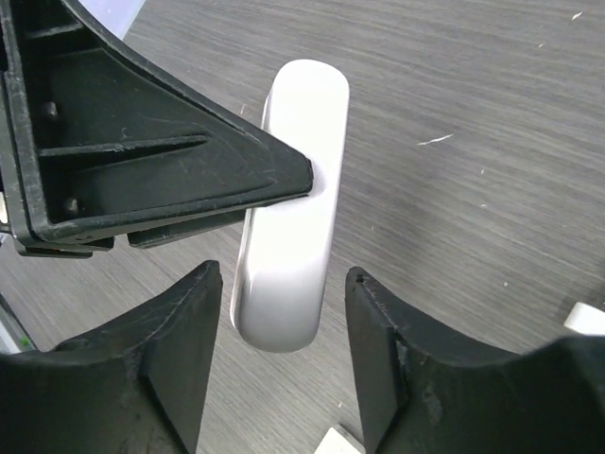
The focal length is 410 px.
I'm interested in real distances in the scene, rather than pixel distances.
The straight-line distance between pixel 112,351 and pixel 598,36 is 34.4 cm.
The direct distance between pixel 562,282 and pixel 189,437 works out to 23.8 cm.
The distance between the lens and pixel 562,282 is 24.9 cm.
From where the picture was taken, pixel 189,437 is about 10.1 cm away.
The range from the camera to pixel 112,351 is 6.9 cm.
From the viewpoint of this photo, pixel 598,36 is 27.7 cm away.
